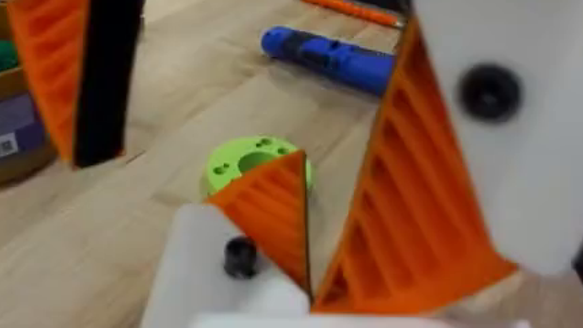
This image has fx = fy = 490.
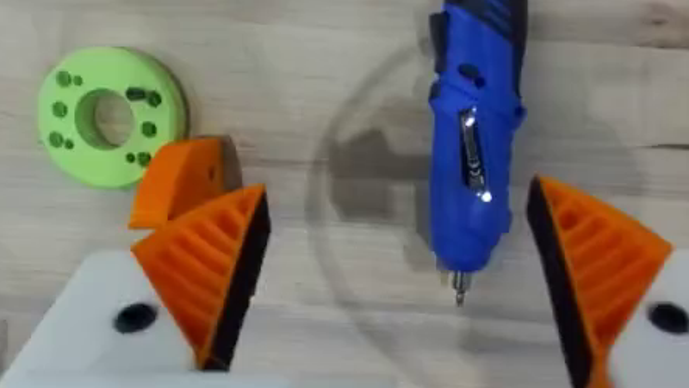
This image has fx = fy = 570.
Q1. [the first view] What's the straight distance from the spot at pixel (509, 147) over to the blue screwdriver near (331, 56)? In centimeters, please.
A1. 47.7 centimeters

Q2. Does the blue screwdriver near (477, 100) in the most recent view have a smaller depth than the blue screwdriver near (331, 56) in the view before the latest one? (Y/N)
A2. Y

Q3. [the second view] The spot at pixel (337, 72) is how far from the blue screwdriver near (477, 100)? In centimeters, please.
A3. 9.5 centimeters

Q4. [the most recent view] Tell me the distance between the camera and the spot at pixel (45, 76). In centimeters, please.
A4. 38.1 centimeters

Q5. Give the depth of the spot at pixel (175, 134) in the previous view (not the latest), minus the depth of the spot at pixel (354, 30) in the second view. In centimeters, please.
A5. 11.6 centimeters

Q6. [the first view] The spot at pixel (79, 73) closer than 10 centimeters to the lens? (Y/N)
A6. N

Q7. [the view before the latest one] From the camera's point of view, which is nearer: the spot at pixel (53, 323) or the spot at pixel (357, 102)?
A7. The spot at pixel (53, 323)

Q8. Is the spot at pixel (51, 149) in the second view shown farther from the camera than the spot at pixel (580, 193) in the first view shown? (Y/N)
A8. Y

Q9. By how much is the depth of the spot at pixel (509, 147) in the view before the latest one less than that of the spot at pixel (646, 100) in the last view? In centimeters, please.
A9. 24.0 centimeters

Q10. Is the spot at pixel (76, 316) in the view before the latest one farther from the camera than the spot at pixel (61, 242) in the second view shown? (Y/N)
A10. N

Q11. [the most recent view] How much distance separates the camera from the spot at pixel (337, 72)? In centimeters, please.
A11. 35.5 centimeters

